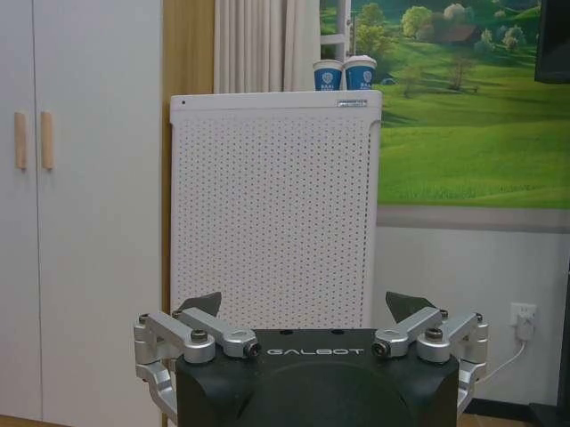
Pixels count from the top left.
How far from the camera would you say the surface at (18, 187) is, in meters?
1.018 meters.
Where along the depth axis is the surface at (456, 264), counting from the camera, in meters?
1.268 meters.
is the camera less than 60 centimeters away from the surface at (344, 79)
No.
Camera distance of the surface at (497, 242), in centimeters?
123.5 centimeters.
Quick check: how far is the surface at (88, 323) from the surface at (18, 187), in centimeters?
44.8 centimeters.
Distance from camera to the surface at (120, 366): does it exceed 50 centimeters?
Yes.
